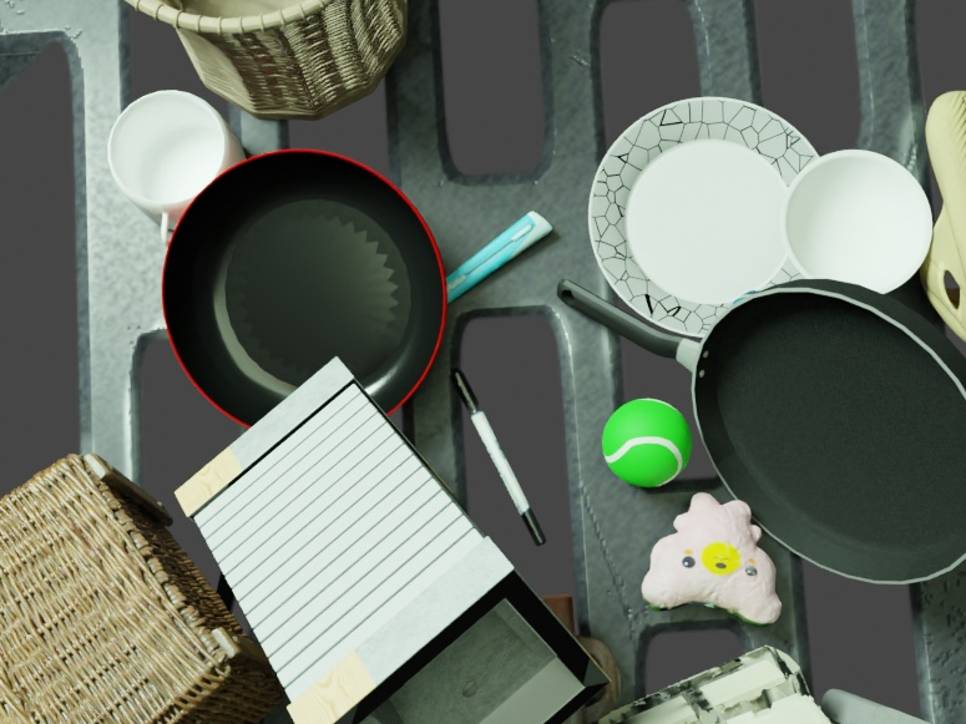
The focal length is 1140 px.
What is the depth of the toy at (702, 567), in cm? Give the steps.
Opposite edges: (643, 578), (776, 577)
Actual span ~ 9.8 cm
Span in pixels = sqrt((776 - 643)**2 + (578 - 577)**2) = 133 px
Distance = focal length * actual span / span in pixels = 1140 * 9.8 / 133 = 84.0 cm
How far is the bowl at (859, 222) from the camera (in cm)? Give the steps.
Opposite edges: (784, 222), (933, 222)
Actual span ~ 11.1 cm
Span in pixels = 933 - 784 = 149 px
Distance = focal length * actual span / span in pixels = 1140 * 11.1 / 149 = 84.9 cm
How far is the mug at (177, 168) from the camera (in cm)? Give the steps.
Opposite edges: (212, 106), (126, 197)
Actual span ~ 9.5 cm
Span in pixels = sqrt((212 - 126)**2 + (197 - 106)**2) = 125 px
Distance = focal length * actual span / span in pixels = 1140 * 9.5 / 125 = 86.6 cm
